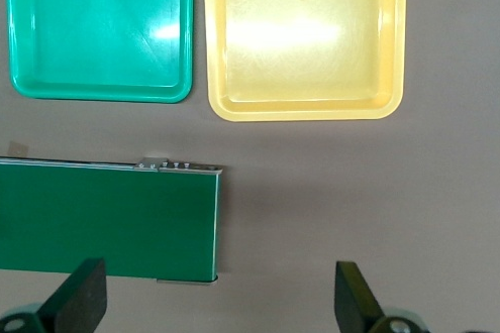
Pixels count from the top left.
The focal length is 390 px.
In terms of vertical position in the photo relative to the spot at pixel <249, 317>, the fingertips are further up.
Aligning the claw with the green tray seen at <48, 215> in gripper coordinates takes 25.5cm to the left and 9.7cm down.
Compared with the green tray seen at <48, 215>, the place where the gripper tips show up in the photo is lower.
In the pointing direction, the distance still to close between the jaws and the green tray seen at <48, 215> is 35.0cm.
